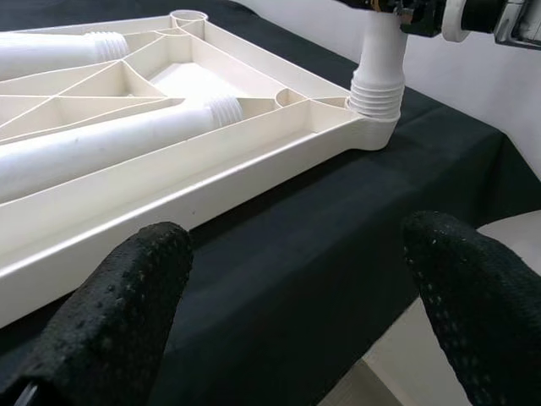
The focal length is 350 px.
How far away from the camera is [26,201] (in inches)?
6.96

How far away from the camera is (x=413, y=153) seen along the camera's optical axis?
0.317 metres

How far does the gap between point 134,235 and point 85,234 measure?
88 mm

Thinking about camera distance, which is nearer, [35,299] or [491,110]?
[35,299]

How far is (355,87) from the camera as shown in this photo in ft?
0.899

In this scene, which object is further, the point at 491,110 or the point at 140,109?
the point at 491,110

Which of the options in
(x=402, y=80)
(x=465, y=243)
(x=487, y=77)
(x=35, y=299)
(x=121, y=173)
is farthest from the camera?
(x=487, y=77)

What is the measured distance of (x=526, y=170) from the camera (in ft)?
1.217

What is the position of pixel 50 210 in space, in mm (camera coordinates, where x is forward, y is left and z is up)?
(183, 121, -4)

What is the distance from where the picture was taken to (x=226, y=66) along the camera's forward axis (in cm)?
36.3

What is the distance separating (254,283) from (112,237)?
0.260 ft

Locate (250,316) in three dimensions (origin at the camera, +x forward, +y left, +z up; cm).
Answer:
(18.3, 1.2, -6.2)

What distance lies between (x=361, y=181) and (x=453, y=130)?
161 millimetres

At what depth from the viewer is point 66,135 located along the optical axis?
193 mm

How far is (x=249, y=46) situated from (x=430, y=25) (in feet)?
0.738

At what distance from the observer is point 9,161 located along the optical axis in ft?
0.573

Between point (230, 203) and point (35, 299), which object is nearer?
point (35, 299)

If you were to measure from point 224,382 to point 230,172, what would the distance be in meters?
0.116

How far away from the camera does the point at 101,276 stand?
0.067 m

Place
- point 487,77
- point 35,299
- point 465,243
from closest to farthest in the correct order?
point 465,243 < point 35,299 < point 487,77

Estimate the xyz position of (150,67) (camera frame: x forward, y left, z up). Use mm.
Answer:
(349, 127, 140)

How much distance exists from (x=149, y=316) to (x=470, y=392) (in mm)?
68

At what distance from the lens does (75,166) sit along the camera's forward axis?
190mm
